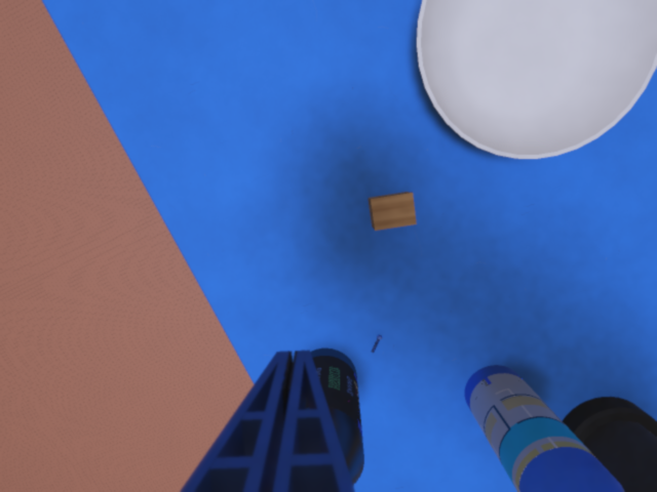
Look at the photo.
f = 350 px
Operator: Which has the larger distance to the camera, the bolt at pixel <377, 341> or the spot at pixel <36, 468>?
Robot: the spot at pixel <36, 468>
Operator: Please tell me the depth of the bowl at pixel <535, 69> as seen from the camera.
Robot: about 11.3 in
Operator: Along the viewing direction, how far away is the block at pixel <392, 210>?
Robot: about 11.3 in
